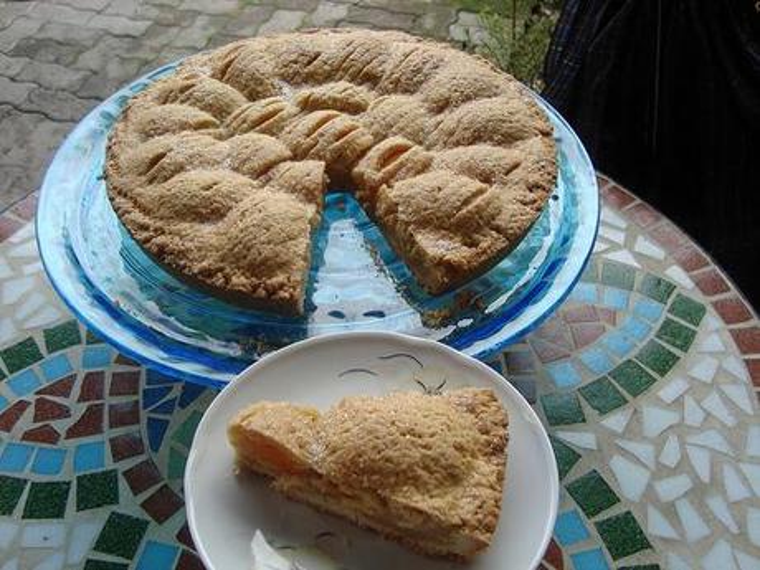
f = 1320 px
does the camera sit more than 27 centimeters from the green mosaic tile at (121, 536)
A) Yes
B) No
A)
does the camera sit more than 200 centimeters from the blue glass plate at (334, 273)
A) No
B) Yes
A)
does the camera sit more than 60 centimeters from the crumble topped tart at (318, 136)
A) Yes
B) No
A)
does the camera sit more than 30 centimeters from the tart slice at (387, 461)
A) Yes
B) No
A)
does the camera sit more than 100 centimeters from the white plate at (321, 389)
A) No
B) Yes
A)
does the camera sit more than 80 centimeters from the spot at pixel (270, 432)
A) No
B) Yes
A)
